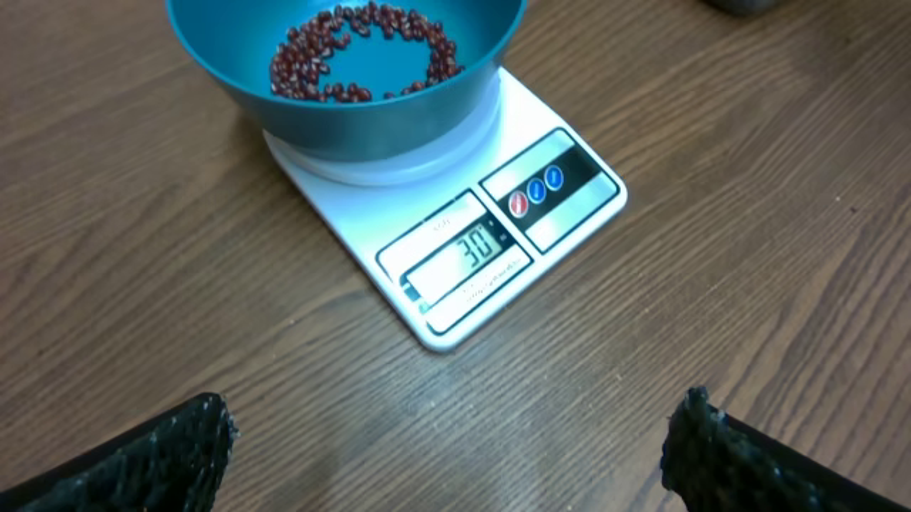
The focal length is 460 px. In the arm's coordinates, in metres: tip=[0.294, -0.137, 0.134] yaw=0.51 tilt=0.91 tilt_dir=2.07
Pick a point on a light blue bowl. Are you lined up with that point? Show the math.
Light blue bowl: at (229, 30)
Spot straight below the gripper: (447, 456)
Gap right in the image ≈ -0.117 m
Gap up in the image ≈ 0.197 m
Image right, in the arm's axes = (cos(yaw), sin(yaw)) = (cos(0.51), sin(0.51)) = (0.873, 0.488)
Image up, in the arm's axes = (-sin(yaw), cos(yaw)) = (-0.488, 0.873)
Move = gap right × image right + gap up × image up = -0.117 × (0.873, 0.488) + 0.197 × (-0.488, 0.873) = (-0.198, 0.115) m
New position = tip + move = (0.294, -0.137) + (-0.198, 0.115) = (0.096, -0.022) m
Length of the move = √((-0.198)² + 0.115²) = 0.229 m
Lined up (within 0.02 m)? 0.229 ≥ 0.02, so no
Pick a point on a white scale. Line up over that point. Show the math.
White scale: at (460, 215)
Spot straight below the gripper: (447, 456)
Gap right in the image ≈ 0.005 m
Gap up in the image ≈ 0.121 m
Image right, in the arm's axes = (cos(yaw), sin(yaw)) = (cos(0.51), sin(0.51)) = (0.873, 0.488)
Image up, in the arm's axes = (-sin(yaw), cos(yaw)) = (-0.488, 0.873)
Move = gap right × image right + gap up × image up = 0.005 × (0.873, 0.488) + 0.121 × (-0.488, 0.873) = (-0.055, 0.108) m
New position = tip + move = (0.294, -0.137) + (-0.055, 0.108) = (0.239, -0.029) m
Length of the move = √((-0.055)² + 0.108²) = 0.121 m
Already lined up (within 0.02 m)? 0.121 ≥ 0.02, so no
